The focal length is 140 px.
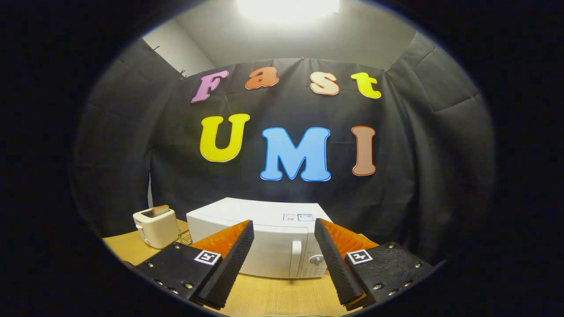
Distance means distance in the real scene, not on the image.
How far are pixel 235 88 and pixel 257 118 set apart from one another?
32.9cm

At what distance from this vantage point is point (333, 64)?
30.40 inches

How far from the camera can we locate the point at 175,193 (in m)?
0.699

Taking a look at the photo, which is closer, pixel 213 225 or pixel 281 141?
pixel 213 225

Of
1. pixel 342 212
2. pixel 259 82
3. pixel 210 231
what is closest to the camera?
pixel 210 231

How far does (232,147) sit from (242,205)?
37.9 centimetres

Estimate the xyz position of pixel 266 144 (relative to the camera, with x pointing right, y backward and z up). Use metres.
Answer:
(-0.099, -0.716, 0.113)

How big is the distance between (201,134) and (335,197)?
0.849 m

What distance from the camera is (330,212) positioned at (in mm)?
676

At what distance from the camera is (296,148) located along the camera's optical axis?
27.67 inches

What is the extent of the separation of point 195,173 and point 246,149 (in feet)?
1.155

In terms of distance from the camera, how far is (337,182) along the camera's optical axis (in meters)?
0.681

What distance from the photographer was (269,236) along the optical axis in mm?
300

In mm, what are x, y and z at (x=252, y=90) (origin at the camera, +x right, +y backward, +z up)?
(-205, -765, 517)

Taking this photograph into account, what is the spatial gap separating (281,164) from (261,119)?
0.298 m

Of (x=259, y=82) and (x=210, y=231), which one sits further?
(x=259, y=82)

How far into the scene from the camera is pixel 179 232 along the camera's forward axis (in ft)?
1.535

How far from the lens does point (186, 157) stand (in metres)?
0.721

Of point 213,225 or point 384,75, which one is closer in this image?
point 213,225

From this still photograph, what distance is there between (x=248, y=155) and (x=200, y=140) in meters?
0.328

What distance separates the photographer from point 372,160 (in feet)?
2.236

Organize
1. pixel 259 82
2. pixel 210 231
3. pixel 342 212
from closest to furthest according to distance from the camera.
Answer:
1. pixel 210 231
2. pixel 342 212
3. pixel 259 82

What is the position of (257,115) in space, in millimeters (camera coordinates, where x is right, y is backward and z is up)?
(-156, -739, 309)
